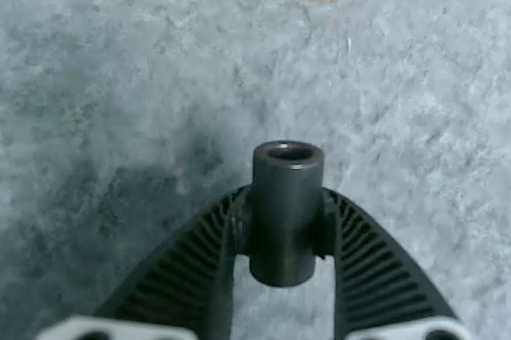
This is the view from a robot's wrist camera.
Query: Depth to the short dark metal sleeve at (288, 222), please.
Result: 10.9 centimetres
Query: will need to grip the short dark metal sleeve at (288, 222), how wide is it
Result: 1.9 centimetres
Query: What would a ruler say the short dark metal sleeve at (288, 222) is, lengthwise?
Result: 3.9 centimetres
